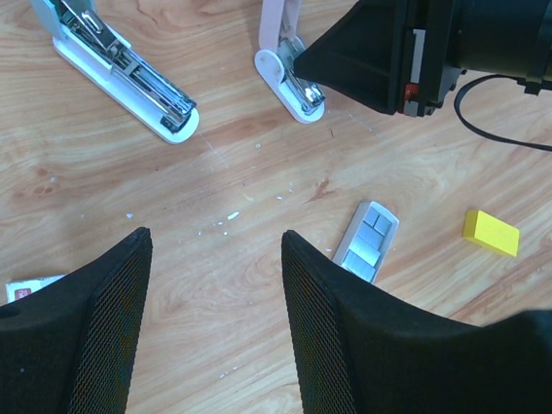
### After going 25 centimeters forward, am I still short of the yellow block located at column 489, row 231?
No

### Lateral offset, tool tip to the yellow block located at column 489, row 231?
22.8 centimeters right

